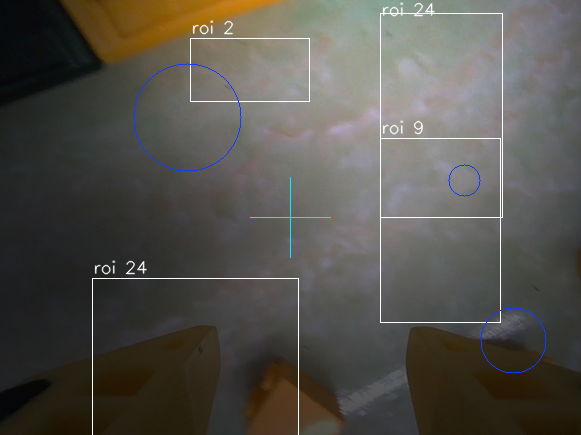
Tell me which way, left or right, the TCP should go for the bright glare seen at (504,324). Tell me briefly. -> Pretty sure it's right.
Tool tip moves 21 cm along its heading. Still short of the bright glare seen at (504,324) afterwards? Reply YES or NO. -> NO
